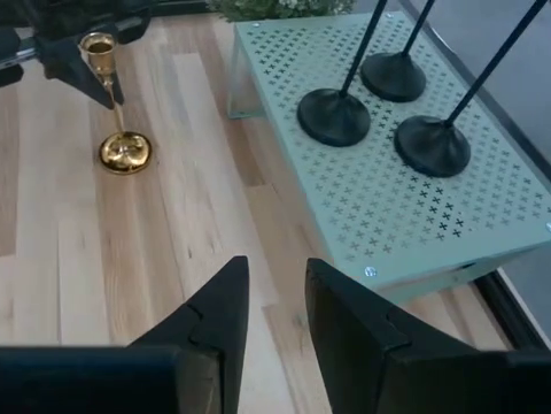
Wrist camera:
Prompt: Consider the polished stem at (371, 32). Is the gold holder at (125, 150) to its right or its left in the image?
Response: left

Prompt: If the gripper picked up the gold holder at (125, 150), would it bring it closer to the camera or farther from the camera to place it at the polished stem at (371, 32)?
Response: closer

Prompt: To get to the gold holder at (125, 150), does the polished stem at (371, 32) need to travel up or down in the frame?
Response: down

